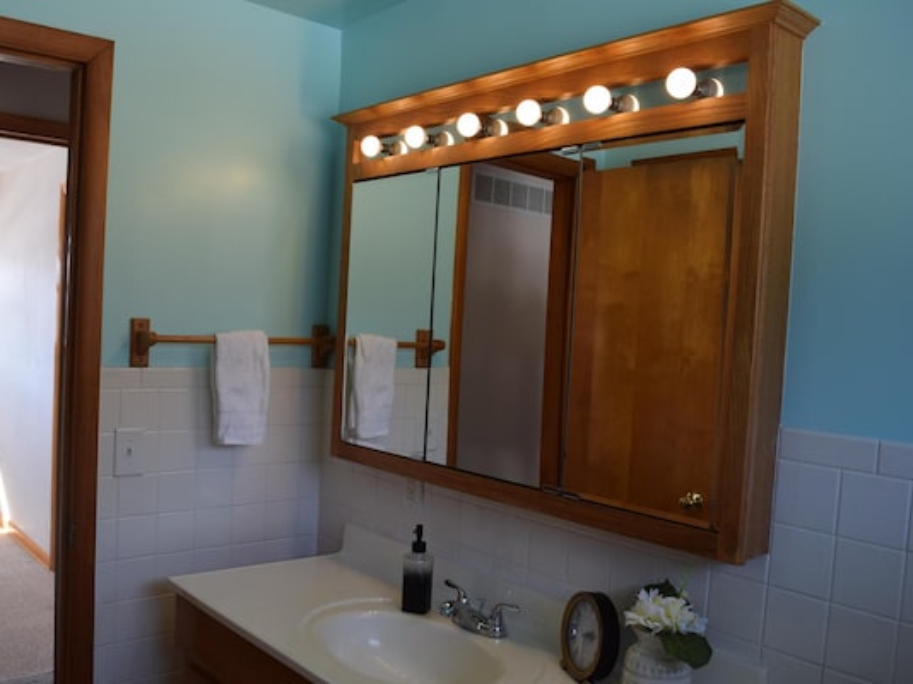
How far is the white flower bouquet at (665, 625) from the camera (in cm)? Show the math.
Opposite edges: (636, 594), (712, 654)
Physical size ≈ 16.3 cm
Size in pixels = sqrt((712 - 636)^2 + (654 - 594)^2) = 97 px
Focal length ≈ 890 px
Distance from the camera = focal length * physical size / size in pixels = 890 * 16.3 / 97 = 149.6 cm
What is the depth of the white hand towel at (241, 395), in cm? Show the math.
Opposite edges: (241, 330), (241, 446)
Physical size ≈ 31.6 cm
Size in pixels = 446 - 330 = 116 px
Distance from the camera = focal length * physical size / size in pixels = 890 * 31.6 / 116 = 242.4 cm
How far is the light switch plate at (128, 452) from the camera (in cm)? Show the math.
Opposite edges: (129, 428), (128, 476)
Physical size ≈ 12.6 cm
Size in pixels = sqrt((129 - 128)^2 + (476 - 428)^2) = 48 px
Distance from the camera = focal length * physical size / size in pixels = 890 * 12.6 / 48 = 233.6 cm
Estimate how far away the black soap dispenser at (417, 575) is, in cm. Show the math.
Opposite edges: (420, 523), (415, 614)
Physical size ≈ 21.1 cm
Size in pixels = sqrt((420 - 415)^2 + (614 - 523)^2) = 91 px
Distance from the camera = focal length * physical size / size in pixels = 890 * 21.1 / 91 = 206.4 cm
